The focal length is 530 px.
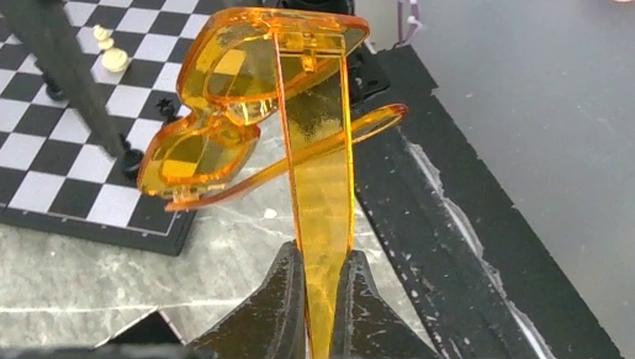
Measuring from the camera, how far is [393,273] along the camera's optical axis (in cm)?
42.1

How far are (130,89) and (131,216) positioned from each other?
0.141 m

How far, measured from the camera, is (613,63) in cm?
53.1

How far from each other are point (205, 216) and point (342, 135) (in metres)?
0.349

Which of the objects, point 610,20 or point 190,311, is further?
point 610,20

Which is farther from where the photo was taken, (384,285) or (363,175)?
(363,175)

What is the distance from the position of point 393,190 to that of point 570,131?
0.180m

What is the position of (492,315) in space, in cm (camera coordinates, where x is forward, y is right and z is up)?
(39.1, 13.3, -10.3)

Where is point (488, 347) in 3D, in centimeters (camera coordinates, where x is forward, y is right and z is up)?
(38.0, 12.7, -12.4)

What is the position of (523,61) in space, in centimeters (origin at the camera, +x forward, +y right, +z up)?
(53.8, 21.2, 12.2)

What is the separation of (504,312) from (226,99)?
1.027 ft

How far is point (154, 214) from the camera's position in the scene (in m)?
0.443

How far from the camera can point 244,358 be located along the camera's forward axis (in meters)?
0.076

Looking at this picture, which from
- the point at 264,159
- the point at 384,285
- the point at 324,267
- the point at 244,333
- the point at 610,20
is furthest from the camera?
the point at 610,20

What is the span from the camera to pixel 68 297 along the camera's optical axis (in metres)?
0.429

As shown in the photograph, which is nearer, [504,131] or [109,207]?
[109,207]

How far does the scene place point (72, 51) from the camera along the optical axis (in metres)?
0.188

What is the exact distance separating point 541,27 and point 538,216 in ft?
0.788

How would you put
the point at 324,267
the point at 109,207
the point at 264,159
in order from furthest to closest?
the point at 264,159 > the point at 109,207 > the point at 324,267

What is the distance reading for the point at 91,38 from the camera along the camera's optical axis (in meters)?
0.564

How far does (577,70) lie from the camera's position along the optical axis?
527 mm

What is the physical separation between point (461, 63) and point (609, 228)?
21.8 cm

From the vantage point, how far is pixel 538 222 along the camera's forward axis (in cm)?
43.4
